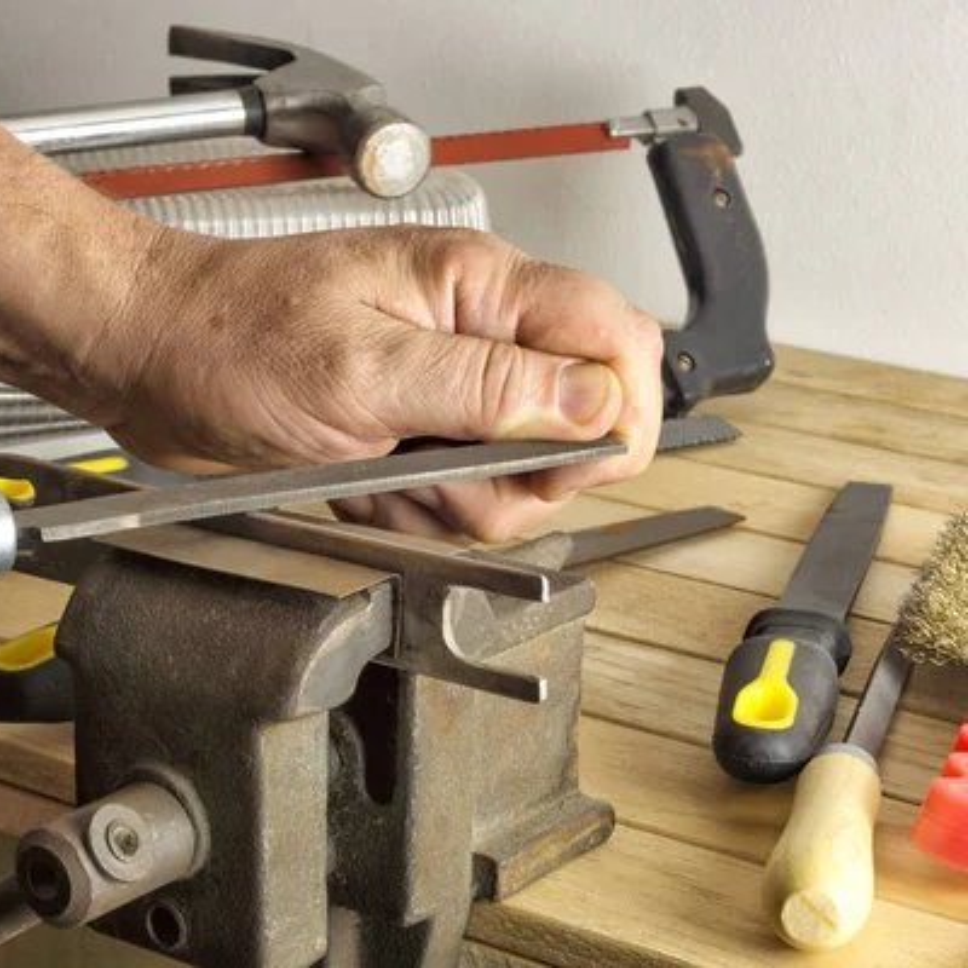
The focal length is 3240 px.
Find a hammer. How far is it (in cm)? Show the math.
Location: (252, 110)
Edges: (6, 119), (427, 139)
Size in the image = √((427 - 6)² + (139 - 119)²) = 421 px
Real size ≈ 18.8 cm
Distance = focal length · real size / size in the image = 3240 · 18.8 / 421 = 144.7 cm
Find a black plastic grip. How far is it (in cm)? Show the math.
Location: (712, 262)
Edges: (698, 88), (722, 393)
Size in the image = √((722 - 698)² + (393 - 88)²) = 306 px
Real size ≈ 14.3 cm
Distance = focal length · real size / size in the image = 3240 · 14.3 / 306 = 151.4 cm
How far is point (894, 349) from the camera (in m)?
1.62
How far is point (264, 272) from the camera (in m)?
1.15
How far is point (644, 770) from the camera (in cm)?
111.9
